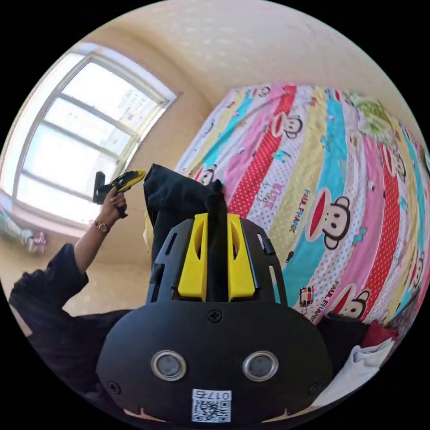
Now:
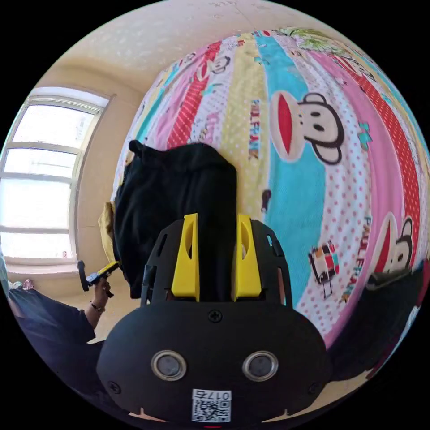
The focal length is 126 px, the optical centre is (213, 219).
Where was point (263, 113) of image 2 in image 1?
[308, 204]
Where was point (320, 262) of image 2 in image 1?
[304, 295]
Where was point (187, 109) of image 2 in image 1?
[259, 165]
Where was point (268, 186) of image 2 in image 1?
[293, 249]
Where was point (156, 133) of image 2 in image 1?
[227, 168]
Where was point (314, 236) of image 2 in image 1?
[306, 281]
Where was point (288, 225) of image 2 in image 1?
[295, 272]
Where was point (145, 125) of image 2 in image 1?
[215, 149]
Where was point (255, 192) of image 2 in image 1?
[286, 251]
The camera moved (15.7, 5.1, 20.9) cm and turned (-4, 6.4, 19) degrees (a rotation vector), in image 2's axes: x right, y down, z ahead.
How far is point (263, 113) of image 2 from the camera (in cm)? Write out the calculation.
Same point in image 1: (308, 204)
Lens distortion: too large to triangulate
Depth: about 21.9 cm
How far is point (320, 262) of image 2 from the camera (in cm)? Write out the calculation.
Same point in image 1: (304, 295)
Lens distortion: too large to triangulate
Depth: about 16.8 cm
